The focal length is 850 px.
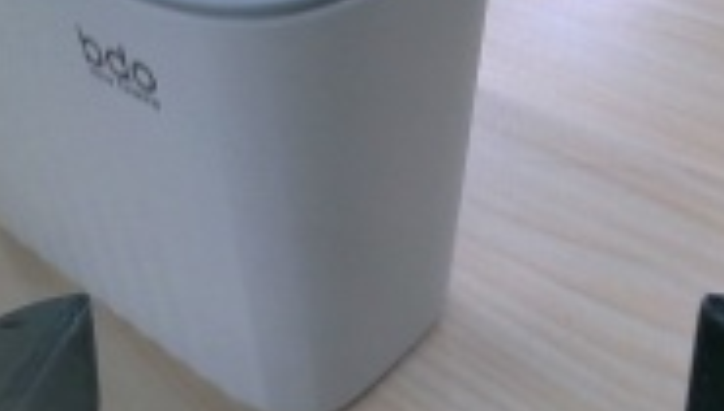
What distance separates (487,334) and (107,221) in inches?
4.06

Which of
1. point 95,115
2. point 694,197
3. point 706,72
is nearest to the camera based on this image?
point 95,115

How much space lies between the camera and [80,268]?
228 millimetres

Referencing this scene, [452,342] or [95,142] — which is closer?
[95,142]

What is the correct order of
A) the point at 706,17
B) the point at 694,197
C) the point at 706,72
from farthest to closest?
the point at 706,17 > the point at 706,72 > the point at 694,197

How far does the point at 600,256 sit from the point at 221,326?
12.0cm

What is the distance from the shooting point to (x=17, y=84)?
0.185 metres

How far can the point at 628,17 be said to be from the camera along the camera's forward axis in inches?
14.11

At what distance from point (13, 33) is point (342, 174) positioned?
74 mm

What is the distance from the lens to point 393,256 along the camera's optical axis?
0.184 metres

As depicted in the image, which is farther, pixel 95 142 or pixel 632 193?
pixel 632 193

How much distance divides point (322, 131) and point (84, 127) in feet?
0.190

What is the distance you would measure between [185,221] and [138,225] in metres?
0.021

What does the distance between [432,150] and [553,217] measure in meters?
0.102

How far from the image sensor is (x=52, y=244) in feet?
0.767

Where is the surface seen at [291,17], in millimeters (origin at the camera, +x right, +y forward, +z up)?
(-11, 130, 28)

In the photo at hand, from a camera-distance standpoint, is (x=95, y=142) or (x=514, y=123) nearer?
(x=95, y=142)

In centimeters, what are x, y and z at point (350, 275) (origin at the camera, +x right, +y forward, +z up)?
(-0.3, 17.6, -1.5)

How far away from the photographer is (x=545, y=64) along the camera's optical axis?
0.332 metres

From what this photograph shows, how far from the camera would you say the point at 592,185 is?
277mm

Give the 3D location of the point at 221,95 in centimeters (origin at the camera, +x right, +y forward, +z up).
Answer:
(-2.3, 14.0, 1.8)

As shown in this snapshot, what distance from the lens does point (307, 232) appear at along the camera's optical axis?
0.161 meters

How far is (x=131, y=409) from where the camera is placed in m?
0.209
